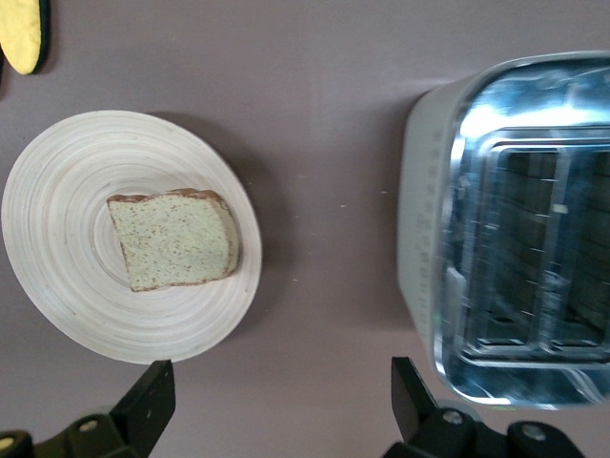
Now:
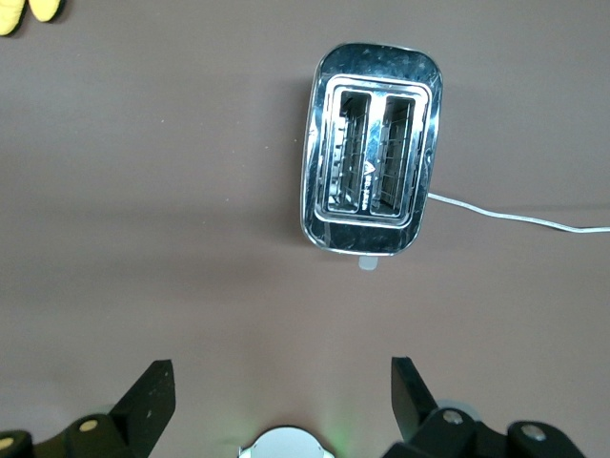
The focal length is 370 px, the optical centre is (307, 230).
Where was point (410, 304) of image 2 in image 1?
hidden
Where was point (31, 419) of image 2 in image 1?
out of view
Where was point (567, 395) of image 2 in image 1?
out of view
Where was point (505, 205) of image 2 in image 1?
out of view
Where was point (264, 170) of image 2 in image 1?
[342, 236]
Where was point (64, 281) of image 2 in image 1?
[104, 388]
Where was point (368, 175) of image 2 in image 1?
[553, 290]
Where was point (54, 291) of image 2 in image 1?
[95, 400]
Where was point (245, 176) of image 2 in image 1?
[316, 248]
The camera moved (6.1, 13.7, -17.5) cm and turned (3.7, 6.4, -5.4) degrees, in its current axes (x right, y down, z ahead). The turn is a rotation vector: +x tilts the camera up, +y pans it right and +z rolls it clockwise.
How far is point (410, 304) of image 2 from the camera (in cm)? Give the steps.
In image 1: hidden, so can't triangulate
Estimated depth ≈ 66.6 cm
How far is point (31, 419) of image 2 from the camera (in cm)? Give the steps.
In image 1: out of view, so can't triangulate
Estimated depth ≈ 70.0 cm
